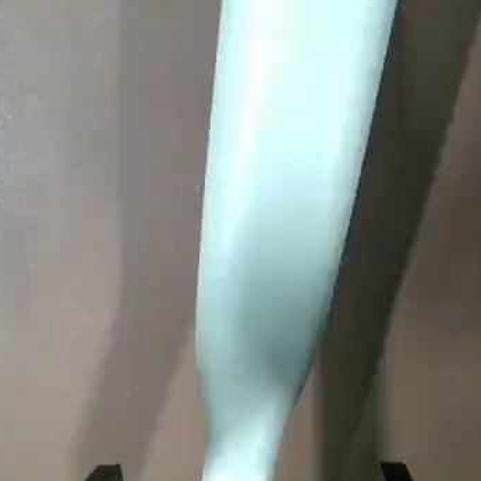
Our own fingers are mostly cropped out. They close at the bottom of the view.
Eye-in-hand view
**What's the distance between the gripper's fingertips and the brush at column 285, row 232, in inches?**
2.8 in

